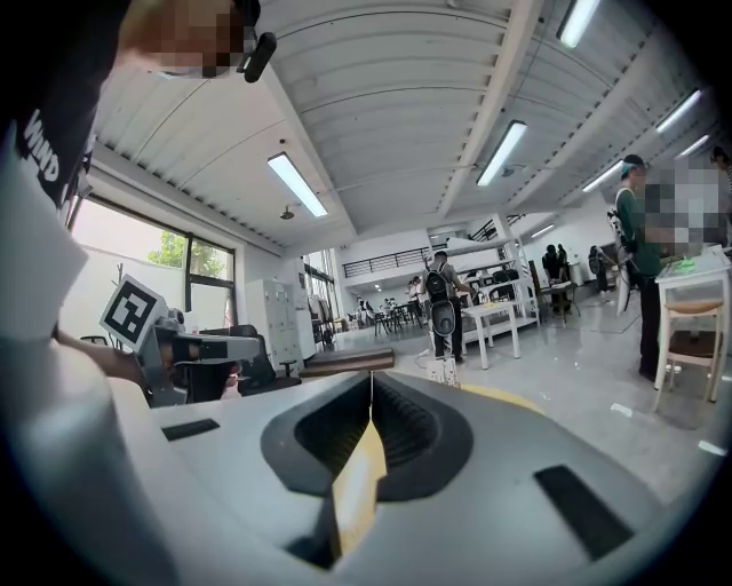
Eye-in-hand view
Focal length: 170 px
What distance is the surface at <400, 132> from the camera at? 1.56m.
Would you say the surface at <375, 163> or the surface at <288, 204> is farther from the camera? The surface at <288, 204>.
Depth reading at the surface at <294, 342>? 3.15m.
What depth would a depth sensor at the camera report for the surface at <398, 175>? 2.25m.
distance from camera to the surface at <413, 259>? 4.59m.
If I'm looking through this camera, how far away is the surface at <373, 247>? 4.76m.
